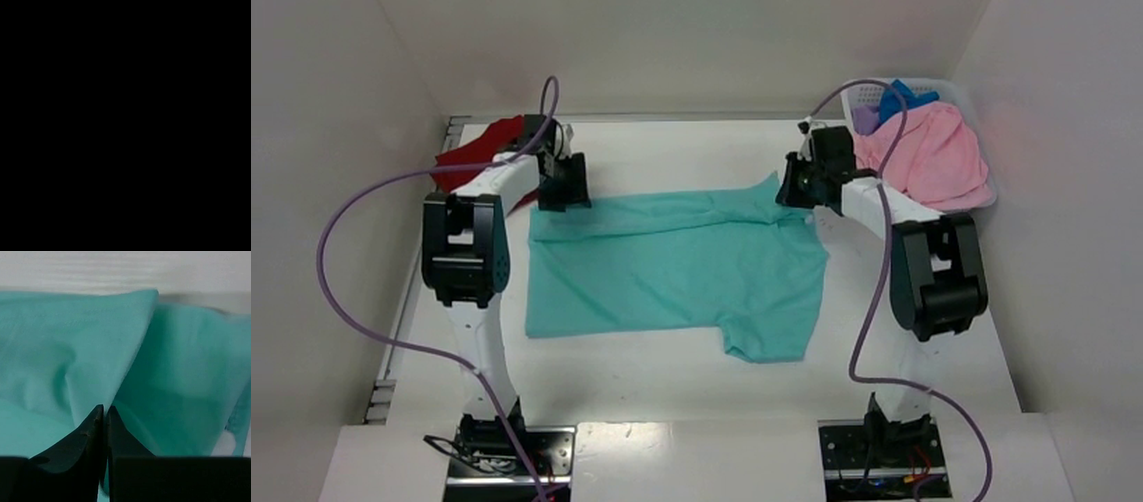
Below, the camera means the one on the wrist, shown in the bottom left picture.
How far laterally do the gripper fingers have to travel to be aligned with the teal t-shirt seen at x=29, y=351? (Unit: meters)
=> left by 0.059 meters
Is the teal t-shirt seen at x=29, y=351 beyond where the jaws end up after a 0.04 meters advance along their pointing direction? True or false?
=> true
